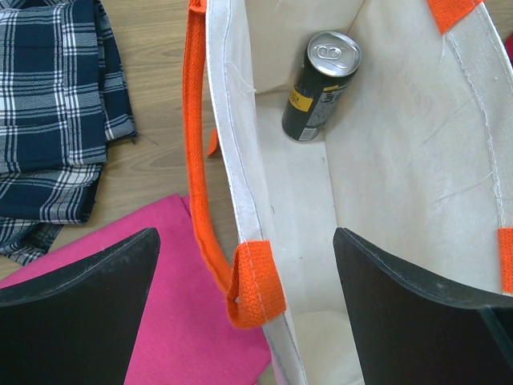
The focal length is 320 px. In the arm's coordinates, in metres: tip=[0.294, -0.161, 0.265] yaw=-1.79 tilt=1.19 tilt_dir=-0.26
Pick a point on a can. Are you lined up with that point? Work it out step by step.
Can: at (332, 59)
Where the gripper would land, going straight down: (244, 237)
Offset right in the picture ~ 0.090 m
Offset up in the picture ~ 0.195 m
Picture right, in the arm's axes = (cos(yaw), sin(yaw)) = (cos(-1.79), sin(-1.79)) = (-0.217, -0.976)
Picture up, in the arm's axes = (-sin(yaw), cos(yaw)) = (0.976, -0.217)
Move = offset right * picture right + offset up * picture up = 0.090 * (-0.217, -0.976) + 0.195 * (0.976, -0.217) = (0.171, -0.130) m
Target = tip + move = (0.294, -0.161) + (0.171, -0.130) = (0.465, -0.291) m
Length of the move = sqrt(0.171**2 + (-0.130)**2) = 0.215 m
Lined up (within 0.02 m)? 0.215 >= 0.02, so no
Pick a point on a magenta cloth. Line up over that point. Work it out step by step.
Magenta cloth: at (187, 344)
Where the gripper would land, going straight down: (244, 237)
Offset right in the picture ~ -0.044 m
Offset up in the picture ~ -0.075 m
Picture right, in the arm's axes = (cos(yaw), sin(yaw)) = (cos(-1.79), sin(-1.79)) = (-0.217, -0.976)
Picture up, in the arm's axes = (-sin(yaw), cos(yaw)) = (0.976, -0.217)
Move = offset right * picture right + offset up * picture up = -0.044 * (-0.217, -0.976) + (-0.075) * (0.976, -0.217) = (-0.064, 0.059) m
Target = tip + move = (0.294, -0.161) + (-0.064, 0.059) = (0.230, -0.102) m
Length of the move = sqrt((-0.064)**2 + 0.059**2) = 0.087 m
Lined up already (within 0.02 m)? 0.087 >= 0.02, so no
